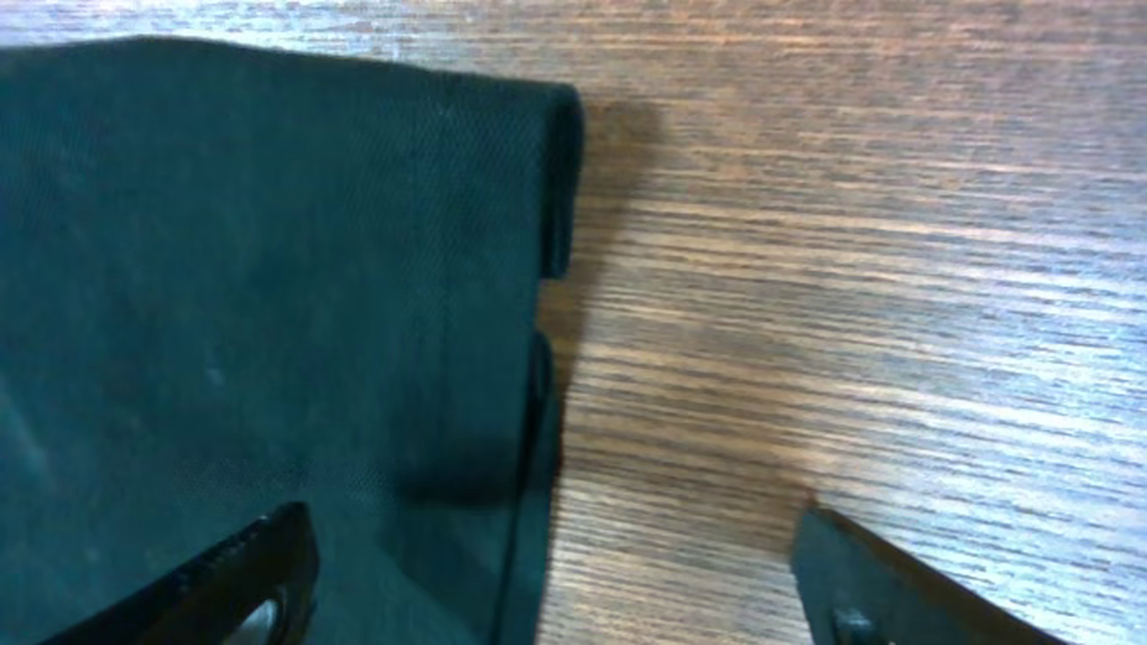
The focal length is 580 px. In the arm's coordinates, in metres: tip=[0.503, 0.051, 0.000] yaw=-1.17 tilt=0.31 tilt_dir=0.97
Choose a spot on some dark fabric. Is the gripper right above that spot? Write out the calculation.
Dark fabric: at (284, 214)
Going straight down, the gripper lands at: (577, 503)
Offset right in the image ≈ -0.049 m
Offset up in the image ≈ 0.052 m
Image right, in the arm's axes = (cos(yaw), sin(yaw)) = (cos(-1.17), sin(-1.17)) = (0.390, -0.921)
Image up, in the arm's axes = (-sin(yaw), cos(yaw)) = (0.921, 0.390)
Move = offset right * image right + offset up * image up = -0.049 * (0.390, -0.921) + 0.052 * (0.921, 0.390) = (0.029, 0.065) m
Goal = tip + move = (0.503, 0.051) + (0.029, 0.065) = (0.532, 0.116) m
Length of the move = sqrt(0.029^2 + 0.065^2) = 0.071 m
Lined up (within 0.02 m)? 0.071 >= 0.02, so no
